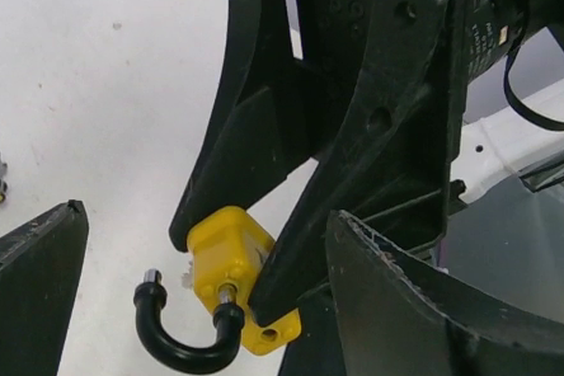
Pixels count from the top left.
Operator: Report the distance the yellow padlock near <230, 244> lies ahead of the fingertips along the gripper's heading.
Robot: 2.0 centimetres
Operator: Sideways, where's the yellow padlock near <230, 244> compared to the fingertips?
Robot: 0.8 centimetres to the right
